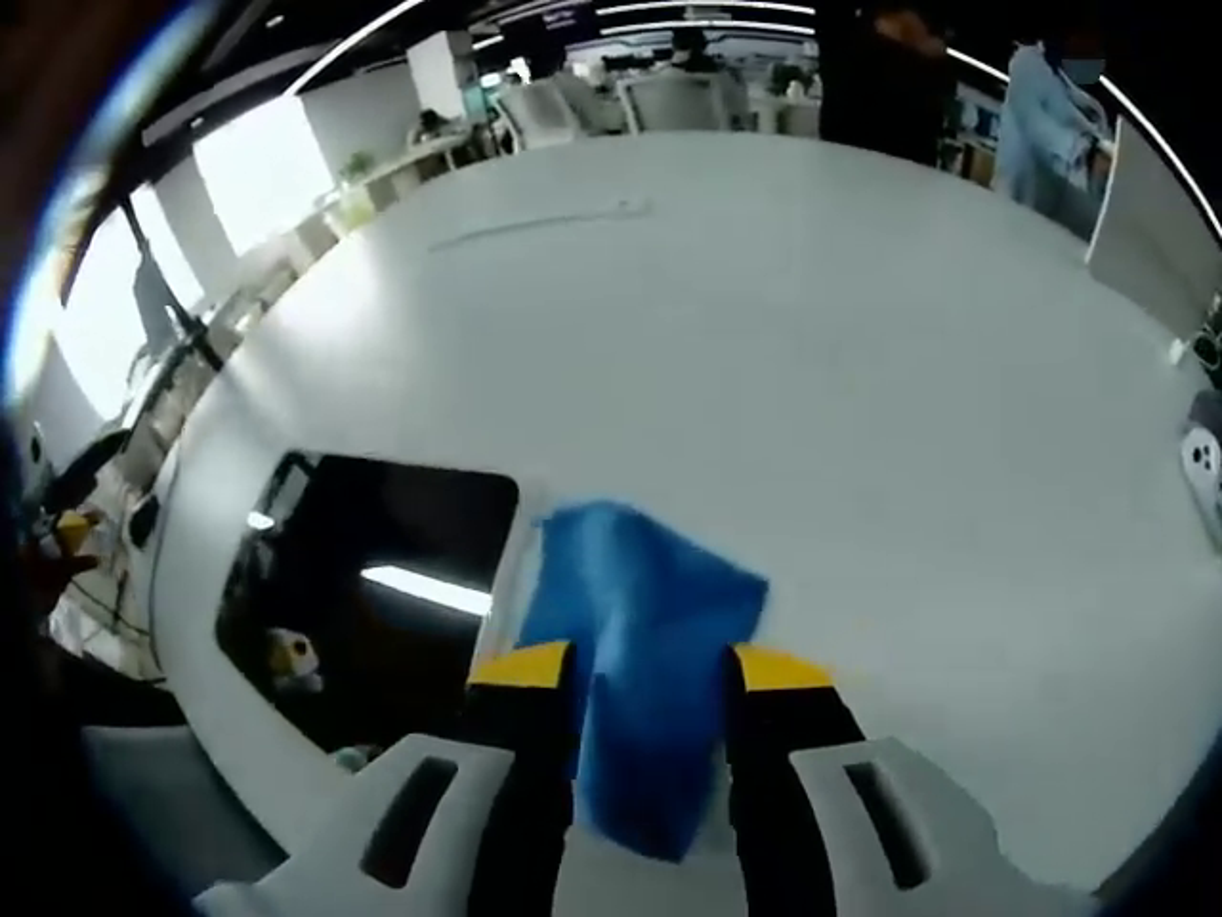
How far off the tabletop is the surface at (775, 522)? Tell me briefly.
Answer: Its height is 0.0 cm.
